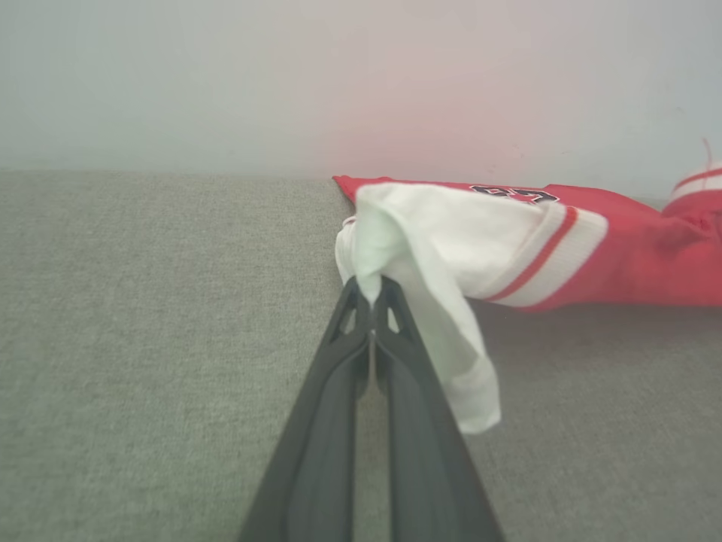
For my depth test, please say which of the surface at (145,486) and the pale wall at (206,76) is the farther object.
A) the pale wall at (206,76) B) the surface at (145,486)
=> A) the pale wall at (206,76)
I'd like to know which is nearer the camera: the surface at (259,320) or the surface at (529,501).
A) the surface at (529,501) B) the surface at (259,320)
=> A) the surface at (529,501)
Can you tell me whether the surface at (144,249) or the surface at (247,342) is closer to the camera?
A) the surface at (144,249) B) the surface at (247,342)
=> B) the surface at (247,342)
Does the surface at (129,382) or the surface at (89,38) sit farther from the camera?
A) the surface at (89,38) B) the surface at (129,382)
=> A) the surface at (89,38)
